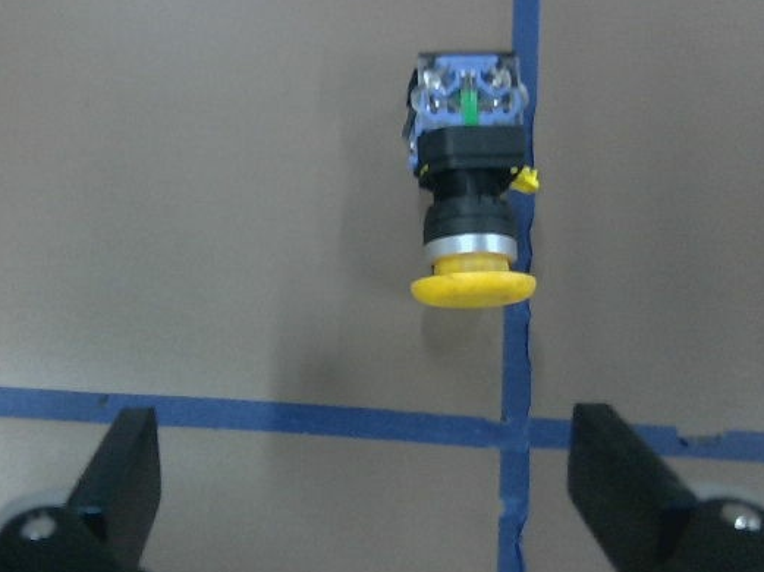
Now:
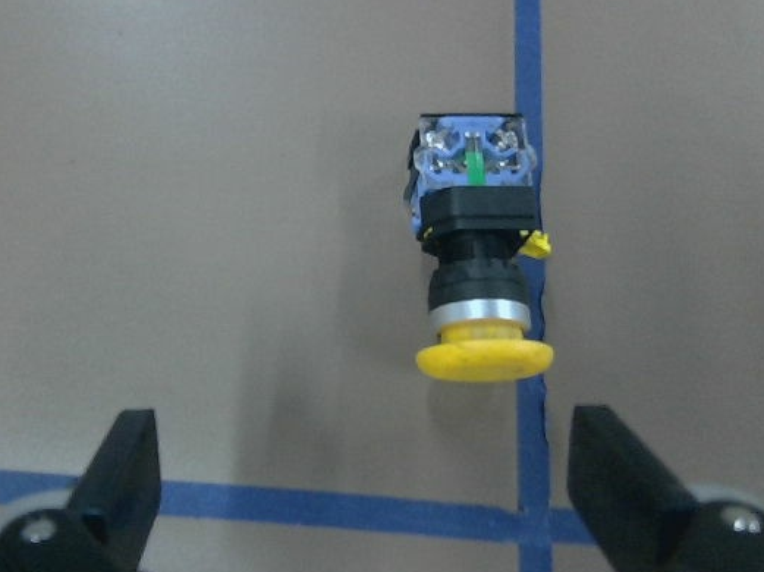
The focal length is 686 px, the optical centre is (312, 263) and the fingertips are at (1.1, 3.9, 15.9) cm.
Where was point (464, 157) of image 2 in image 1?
[459, 97]
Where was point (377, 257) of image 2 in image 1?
[378, 190]
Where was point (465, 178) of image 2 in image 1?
[460, 117]
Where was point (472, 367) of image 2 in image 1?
[461, 296]
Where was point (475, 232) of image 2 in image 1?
[467, 170]
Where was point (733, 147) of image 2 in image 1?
[722, 78]
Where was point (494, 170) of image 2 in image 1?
[488, 110]
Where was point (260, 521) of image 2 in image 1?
[271, 430]
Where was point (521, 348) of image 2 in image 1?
[506, 279]
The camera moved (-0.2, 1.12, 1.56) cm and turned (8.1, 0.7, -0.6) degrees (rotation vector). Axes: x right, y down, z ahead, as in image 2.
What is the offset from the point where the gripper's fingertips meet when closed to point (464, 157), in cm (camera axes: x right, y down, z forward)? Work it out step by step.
In image 1: (459, 97)
Lens distortion: small
Without the rotation = (459, 97) rotated by (-8.1, -0.7, 0.6) degrees = (448, 199)
Parallax in y = 199 - 157 = 42 px
Pixels from centre = 199 - 263 = -64 px
Depth = (focal length × move down - pixels from centre × move ahead) / parallax = (686 × 1.12 - (-64) × 1.56) / 42 = (768.32 - (-99.84)) / 42 = 868.16 / 42 = 20.7 cm
Right of the camera = (x - centre x) × depth / focal length = (464 - 312) × 20.7 / 686 = 4.6 cm
Down from the camera = (y - centre y) × depth / focal length = (157 - 263) × 20.7 / 686 = -3.2 cm
From the fingertips = (right, down, depth) - fingertips = (4.6, -3.2, 20.7) - (1.1, 3.9, 15.9) = (3.5, -7.1, 4.8) cm
Between the fingers? no
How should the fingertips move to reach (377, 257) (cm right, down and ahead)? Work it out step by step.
In image 1: (378, 190)
Lens distortion: small
Without the rotation = (378, 190) rotated by (-8.1, -0.7, 0.6) degrees = (369, 288)
Parallax in y = 288 - 257 = 31 px
Pixels from centre = 288 - 263 = 25 px
Depth = (focal length × move down - pixels from centre × move ahead) / parallax = (686 × 1.12 - 25 × 1.56) / 31 = (768.32 - 39) / 31 = 729.32 / 31 = 23.5 cm
Right of the camera = (x - centre x) × depth / focal length = (377 - 312) × 23.5 / 686 = 2.2 cm
Down from the camera = (y - centre y) × depth / focal length = (257 - 263) × 23.5 / 686 = -0.2 cm
From the fingertips = (right, down, depth) - fingertips = (2.2, -0.2, 23.5) - (1.1, 3.9, 15.9) = (1.1, -4.1, 7.6) cm
Between the fingers? no
